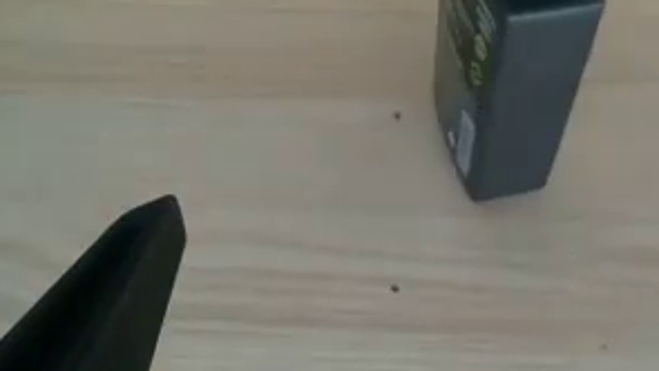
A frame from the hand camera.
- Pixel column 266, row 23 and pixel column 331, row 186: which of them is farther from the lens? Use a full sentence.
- Depth comparison of pixel column 266, row 23 and pixel column 331, row 186: the farther is pixel column 266, row 23.
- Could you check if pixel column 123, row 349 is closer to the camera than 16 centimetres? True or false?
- true
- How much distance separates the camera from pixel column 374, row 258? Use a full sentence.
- The distance from the camera to pixel column 374, row 258 is 29.0 centimetres.
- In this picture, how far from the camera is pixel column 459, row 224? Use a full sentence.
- Relative to the camera, pixel column 459, row 224 sits at a depth of 29.8 centimetres.
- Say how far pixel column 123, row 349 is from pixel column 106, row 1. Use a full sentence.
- The estimated distance from pixel column 106, row 1 to pixel column 123, row 349 is 31.9 centimetres.
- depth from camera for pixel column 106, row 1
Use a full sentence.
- From the lens, pixel column 106, row 1 is about 38.5 centimetres away.
